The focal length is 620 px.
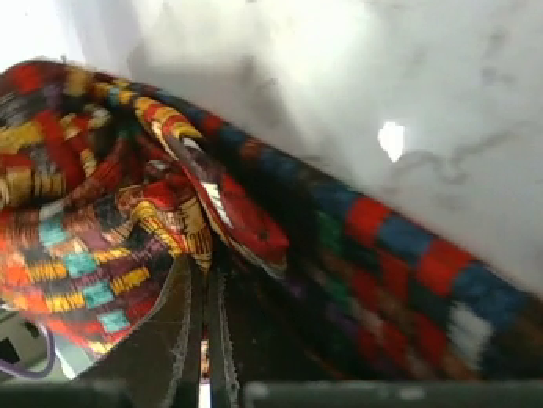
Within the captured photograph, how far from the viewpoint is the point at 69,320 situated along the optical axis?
0.462 ft

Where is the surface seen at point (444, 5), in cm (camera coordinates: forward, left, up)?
(6.7, -1.8, 2.1)

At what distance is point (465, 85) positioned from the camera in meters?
0.070

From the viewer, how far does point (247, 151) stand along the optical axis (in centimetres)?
11.3

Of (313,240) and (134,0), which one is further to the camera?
(134,0)

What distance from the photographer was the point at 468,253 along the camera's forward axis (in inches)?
3.23

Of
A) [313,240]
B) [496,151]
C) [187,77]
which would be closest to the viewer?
[496,151]

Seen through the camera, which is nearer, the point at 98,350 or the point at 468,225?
the point at 468,225

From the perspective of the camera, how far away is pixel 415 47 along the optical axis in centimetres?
7.3

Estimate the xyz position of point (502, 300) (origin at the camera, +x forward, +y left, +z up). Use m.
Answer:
(0.077, -0.028, -0.012)

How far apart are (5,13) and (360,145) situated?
204mm

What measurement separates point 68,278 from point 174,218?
3.1cm

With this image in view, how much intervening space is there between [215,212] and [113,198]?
0.028 m

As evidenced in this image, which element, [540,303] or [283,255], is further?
[283,255]

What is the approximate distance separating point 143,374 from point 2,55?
0.253 meters

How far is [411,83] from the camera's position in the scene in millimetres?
76

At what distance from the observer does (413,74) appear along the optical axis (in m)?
0.075

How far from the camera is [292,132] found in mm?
103

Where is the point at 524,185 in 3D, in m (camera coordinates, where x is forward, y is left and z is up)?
(0.069, -0.028, 0.002)

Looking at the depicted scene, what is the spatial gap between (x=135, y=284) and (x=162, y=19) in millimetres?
57

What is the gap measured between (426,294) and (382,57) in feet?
0.107

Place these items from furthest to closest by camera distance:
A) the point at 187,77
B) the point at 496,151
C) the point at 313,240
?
the point at 187,77
the point at 313,240
the point at 496,151

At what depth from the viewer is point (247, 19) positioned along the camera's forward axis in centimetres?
9.8
